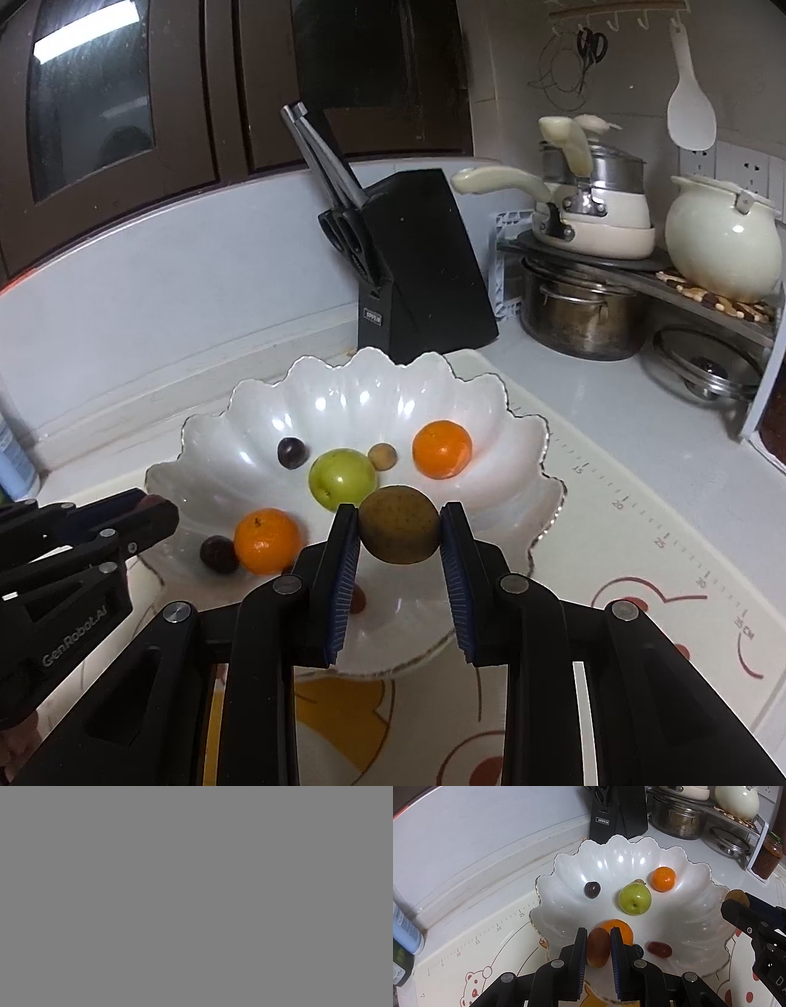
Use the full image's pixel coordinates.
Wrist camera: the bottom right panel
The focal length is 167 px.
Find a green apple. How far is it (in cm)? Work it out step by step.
Pixel: (635, 898)
Edges: (620, 908), (649, 890)
Size in pixels = √((649 - 620)² + (908 - 890)²) = 34 px
Actual size ≈ 4.9 cm
Distance from the camera = focal length × actual size / size in pixels = 167 × 4.9 / 34 = 24.1 cm
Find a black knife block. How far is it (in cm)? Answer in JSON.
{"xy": [618, 798], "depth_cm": 31.3}
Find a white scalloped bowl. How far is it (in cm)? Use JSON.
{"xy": [695, 881], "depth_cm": 26.1}
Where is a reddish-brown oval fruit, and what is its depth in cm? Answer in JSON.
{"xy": [598, 950], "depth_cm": 10.7}
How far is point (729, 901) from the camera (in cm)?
10.8
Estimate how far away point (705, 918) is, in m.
0.220
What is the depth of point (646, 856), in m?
0.305
